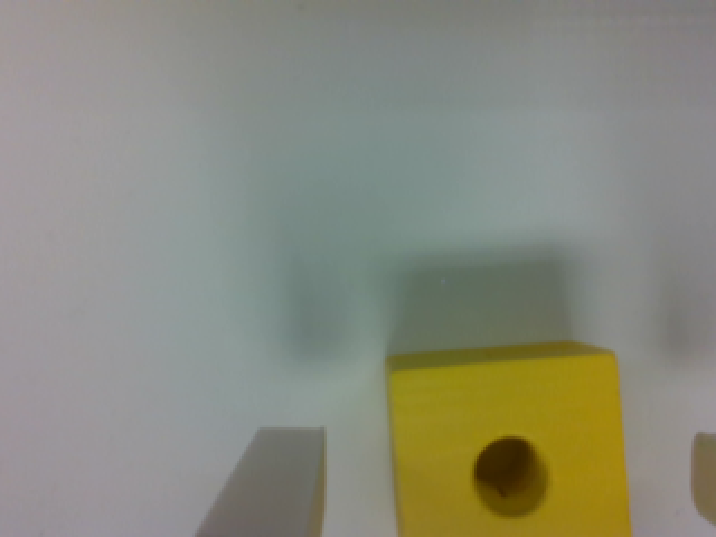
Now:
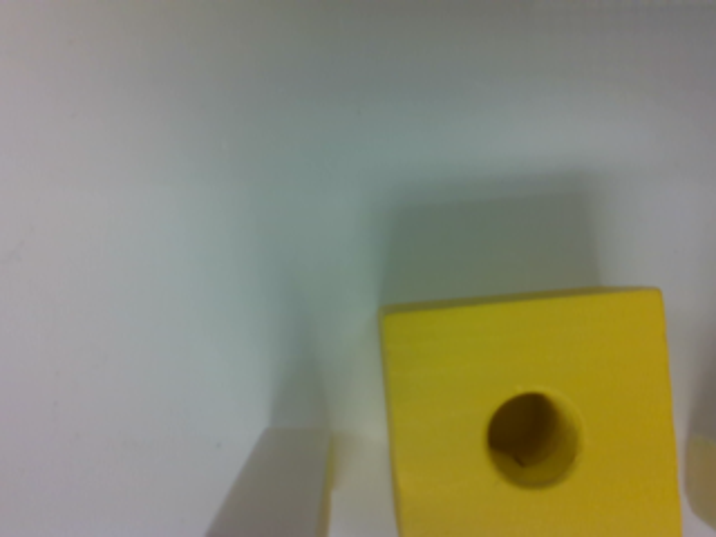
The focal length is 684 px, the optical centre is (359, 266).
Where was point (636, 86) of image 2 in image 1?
[604, 173]
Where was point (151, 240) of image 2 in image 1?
[192, 297]
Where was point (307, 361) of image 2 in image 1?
[323, 402]
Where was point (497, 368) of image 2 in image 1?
[483, 416]
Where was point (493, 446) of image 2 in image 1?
[480, 479]
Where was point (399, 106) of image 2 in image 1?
[404, 187]
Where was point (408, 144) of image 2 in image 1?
[411, 219]
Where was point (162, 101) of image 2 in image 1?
[204, 180]
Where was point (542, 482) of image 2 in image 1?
[519, 510]
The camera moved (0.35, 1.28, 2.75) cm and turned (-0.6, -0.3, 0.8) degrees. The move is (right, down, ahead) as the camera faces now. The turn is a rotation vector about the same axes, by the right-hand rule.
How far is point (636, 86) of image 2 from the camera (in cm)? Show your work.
In image 1: (604, 173)
Lens distortion: small
Corrected for the turn = (604, 173) rotated by (0.6, 0.3, -0.8) degrees = (607, 162)
Disparity in y = 162 - 86 = 76 px
Pixels from centre = 162 - 266 = -104 px
Depth = (focal length * move down - pixels from centre * move ahead) / disparity = (684 * 1.28 - (-104) * 2.75) / 76 = (875.52 - (-286)) / 76 = 1161.52 / 76 = 15.3 cm
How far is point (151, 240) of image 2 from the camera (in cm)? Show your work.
In image 1: (192, 297)
Lens distortion: small
Corrected for the turn = (192, 297) rotated by (0.6, 0.3, -0.8) degrees = (196, 292)
Disparity in y = 292 - 240 = 52 px
Pixels from centre = 292 - 266 = 26 px
Depth = (focal length * move down - pixels from centre * move ahead) / disparity = (684 * 1.28 - 26 * 2.75) / 52 = (875.52 - 71.5) / 52 = 804.02 / 52 = 15.5 cm
